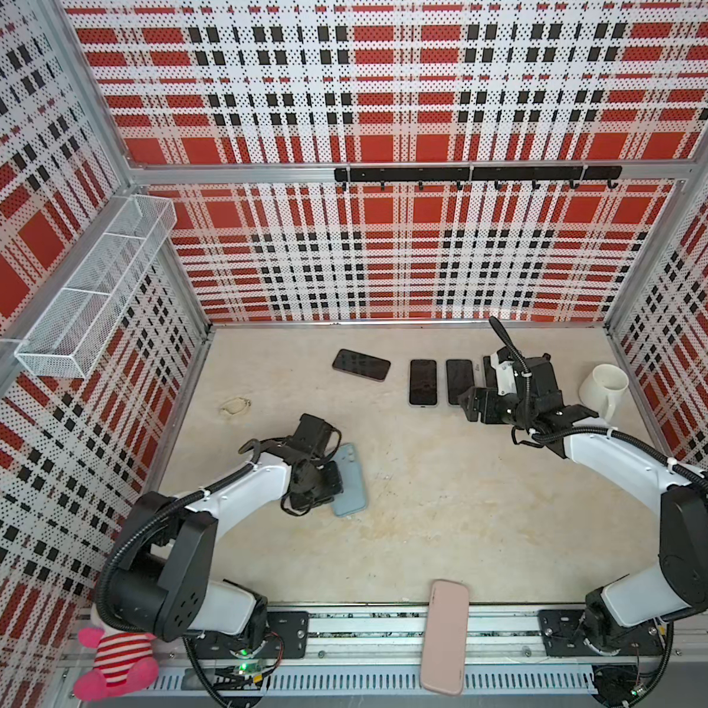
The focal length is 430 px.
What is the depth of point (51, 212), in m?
0.726
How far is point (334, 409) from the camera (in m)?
1.051
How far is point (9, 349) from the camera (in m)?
0.612
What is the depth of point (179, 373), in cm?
116.3
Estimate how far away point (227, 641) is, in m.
0.688
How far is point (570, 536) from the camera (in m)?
0.860
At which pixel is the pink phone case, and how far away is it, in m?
(448, 612), 0.759 m
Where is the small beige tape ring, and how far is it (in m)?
(236, 405), 1.056 m
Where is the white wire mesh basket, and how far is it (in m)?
(85, 313), 0.728 m
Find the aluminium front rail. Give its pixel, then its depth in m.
(353, 648), 0.742 m
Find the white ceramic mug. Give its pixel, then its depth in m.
(602, 390), 0.991 m
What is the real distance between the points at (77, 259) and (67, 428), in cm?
29.2
